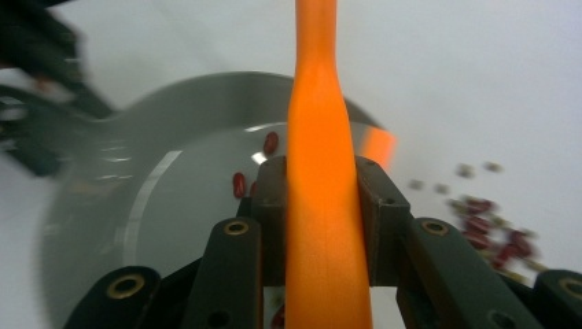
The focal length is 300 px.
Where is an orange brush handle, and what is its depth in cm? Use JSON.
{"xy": [326, 277], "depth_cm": 7.5}
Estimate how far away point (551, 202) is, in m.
0.159
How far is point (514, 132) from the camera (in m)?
0.184
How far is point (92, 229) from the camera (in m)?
0.158
